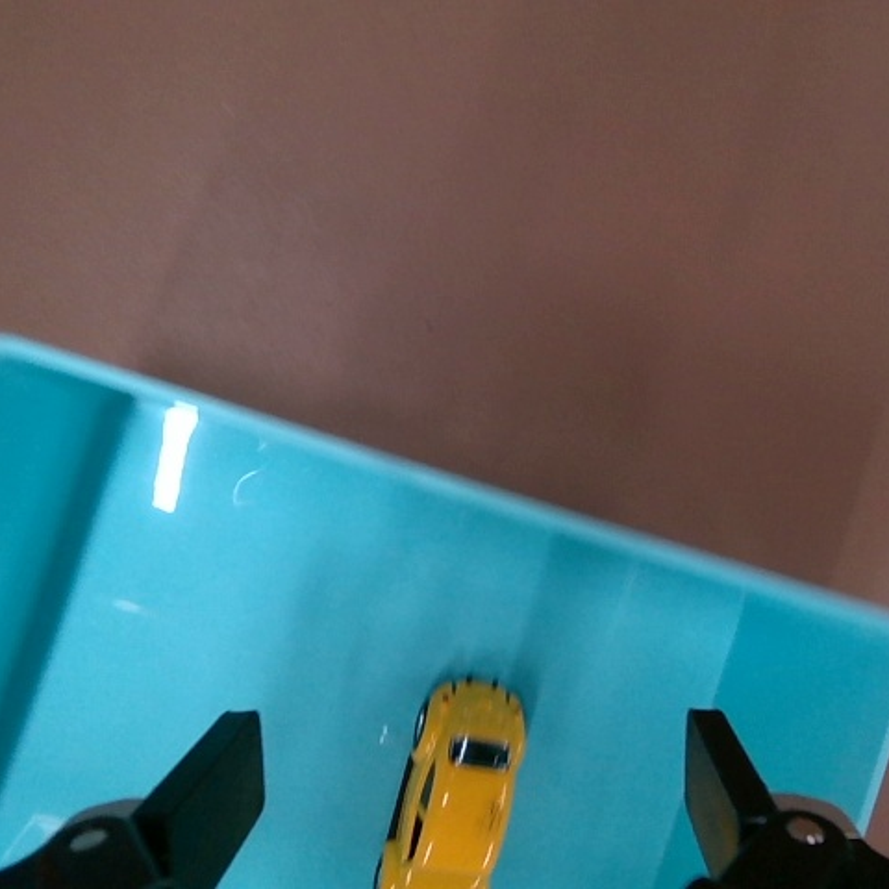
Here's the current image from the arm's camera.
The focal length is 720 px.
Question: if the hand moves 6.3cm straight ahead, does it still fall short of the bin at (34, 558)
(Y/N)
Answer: Y.

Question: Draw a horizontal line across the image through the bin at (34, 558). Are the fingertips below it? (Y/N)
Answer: Y.

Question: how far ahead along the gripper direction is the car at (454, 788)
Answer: Roughly 111mm.

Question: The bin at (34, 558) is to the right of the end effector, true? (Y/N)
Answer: N.

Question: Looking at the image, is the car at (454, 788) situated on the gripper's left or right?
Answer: Left.

